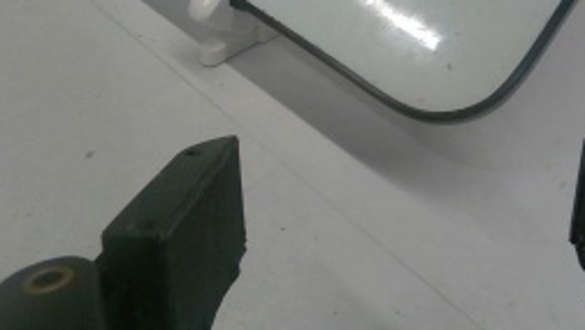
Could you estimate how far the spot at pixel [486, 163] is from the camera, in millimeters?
191 mm
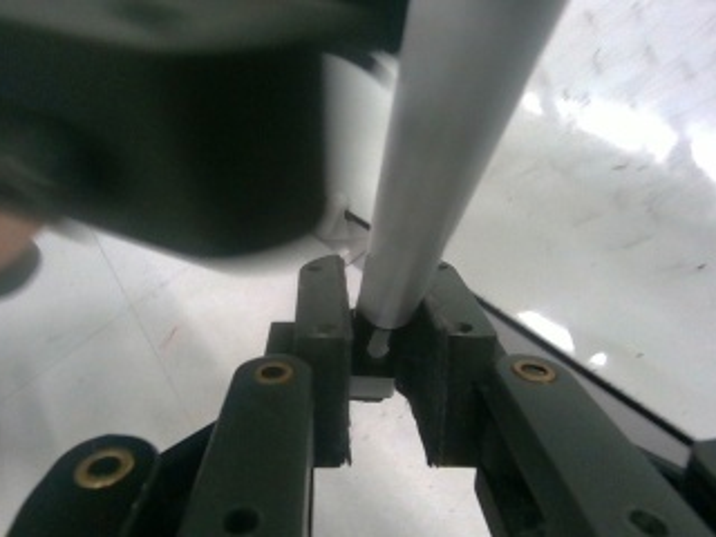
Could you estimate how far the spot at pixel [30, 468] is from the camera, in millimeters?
222 mm
